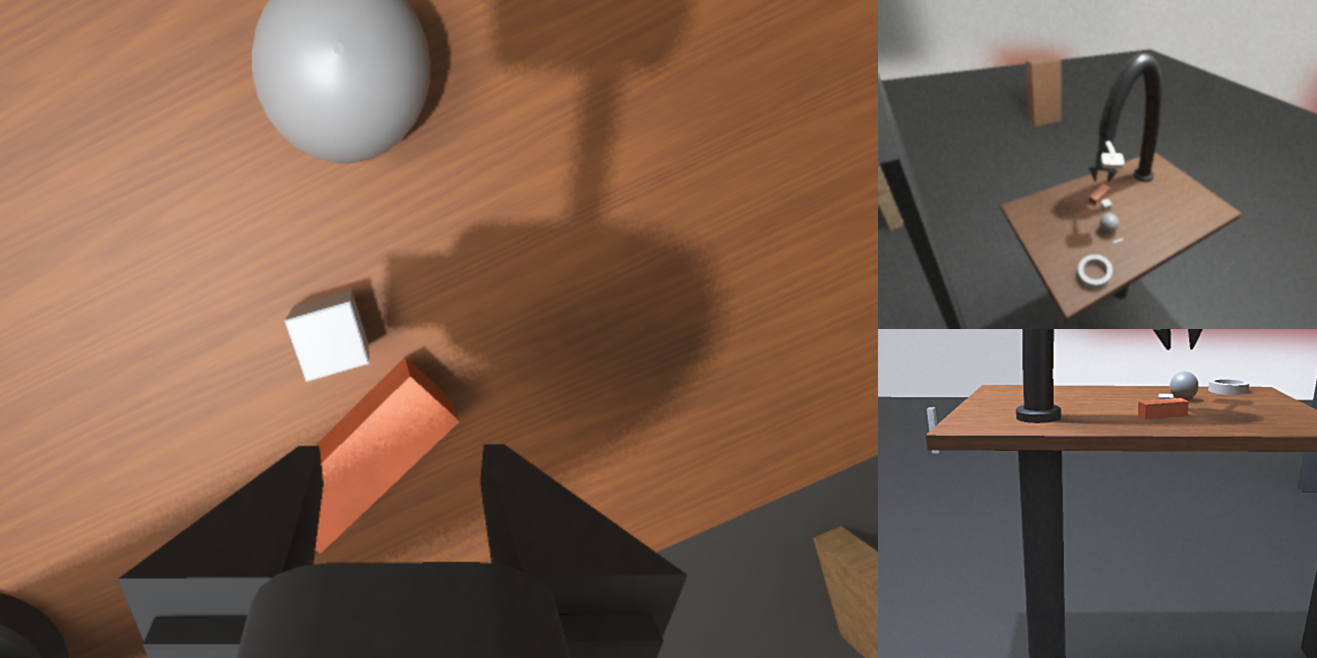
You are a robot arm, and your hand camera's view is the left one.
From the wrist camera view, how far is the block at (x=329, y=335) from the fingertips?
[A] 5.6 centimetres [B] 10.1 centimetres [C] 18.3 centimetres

[B] 10.1 centimetres

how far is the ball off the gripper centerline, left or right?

Left by 1.9 centimetres.

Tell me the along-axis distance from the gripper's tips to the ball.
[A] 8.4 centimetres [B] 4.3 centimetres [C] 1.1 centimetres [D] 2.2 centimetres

[A] 8.4 centimetres

